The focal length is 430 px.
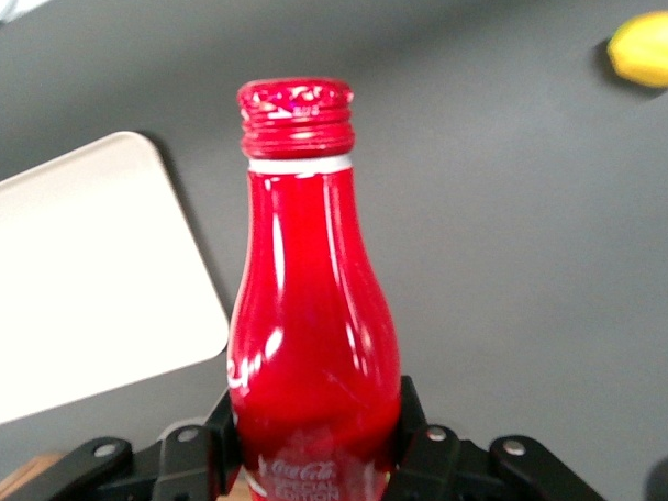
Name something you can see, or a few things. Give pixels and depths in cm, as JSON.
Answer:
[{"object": "coke bottle", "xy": [308, 316], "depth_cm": 10.9}]

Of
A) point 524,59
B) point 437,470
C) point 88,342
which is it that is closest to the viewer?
point 437,470

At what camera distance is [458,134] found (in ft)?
1.353

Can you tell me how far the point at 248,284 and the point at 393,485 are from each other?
62 mm

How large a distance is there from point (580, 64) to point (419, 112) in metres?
0.152

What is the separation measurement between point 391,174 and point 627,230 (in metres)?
0.238

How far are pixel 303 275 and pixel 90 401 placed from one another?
1.762ft

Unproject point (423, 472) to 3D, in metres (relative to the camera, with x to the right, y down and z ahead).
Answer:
(0.018, 0.046, 0.085)

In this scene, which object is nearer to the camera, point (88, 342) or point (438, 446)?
point (438, 446)

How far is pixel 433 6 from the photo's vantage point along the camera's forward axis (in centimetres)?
39.0

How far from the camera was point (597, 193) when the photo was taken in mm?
404

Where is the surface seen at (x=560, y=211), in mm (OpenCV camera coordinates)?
(226, -39, 414)

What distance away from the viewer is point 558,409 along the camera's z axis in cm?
45.7

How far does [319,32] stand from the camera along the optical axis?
1.339 ft

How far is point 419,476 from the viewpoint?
8.4cm

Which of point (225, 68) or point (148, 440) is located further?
point (148, 440)

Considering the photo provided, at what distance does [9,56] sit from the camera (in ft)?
1.491

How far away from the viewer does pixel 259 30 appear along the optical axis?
1.364 feet
